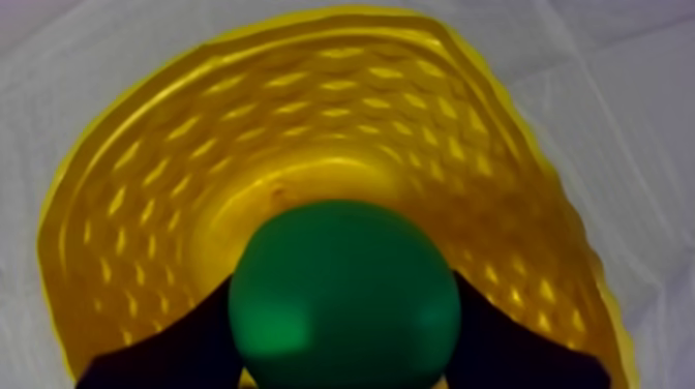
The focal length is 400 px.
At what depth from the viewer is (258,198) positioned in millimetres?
227

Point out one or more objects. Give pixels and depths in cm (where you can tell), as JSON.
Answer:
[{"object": "yellow basket", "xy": [309, 124], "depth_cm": 21.2}, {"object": "green pear", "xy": [344, 317]}]

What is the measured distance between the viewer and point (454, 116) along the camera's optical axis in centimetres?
17.4

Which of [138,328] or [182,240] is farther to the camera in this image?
[182,240]

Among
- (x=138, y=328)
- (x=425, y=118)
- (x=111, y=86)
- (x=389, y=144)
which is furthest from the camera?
(x=111, y=86)

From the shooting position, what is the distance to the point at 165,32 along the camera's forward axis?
0.853 ft

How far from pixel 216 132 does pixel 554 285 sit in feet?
0.547

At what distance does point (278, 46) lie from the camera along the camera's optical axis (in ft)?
0.508

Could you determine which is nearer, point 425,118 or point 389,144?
point 425,118

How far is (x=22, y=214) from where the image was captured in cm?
22.0

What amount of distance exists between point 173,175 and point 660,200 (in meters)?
0.318

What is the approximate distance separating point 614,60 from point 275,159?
0.274 meters

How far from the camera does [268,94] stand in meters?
0.180

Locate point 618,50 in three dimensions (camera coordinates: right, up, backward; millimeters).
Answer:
(218, 123, -270)

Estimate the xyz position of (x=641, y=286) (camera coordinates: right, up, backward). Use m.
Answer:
(0.191, -0.061, -0.218)

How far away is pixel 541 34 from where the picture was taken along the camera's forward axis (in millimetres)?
268

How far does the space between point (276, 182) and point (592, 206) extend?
0.201 m

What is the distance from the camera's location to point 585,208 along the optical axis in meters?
0.232
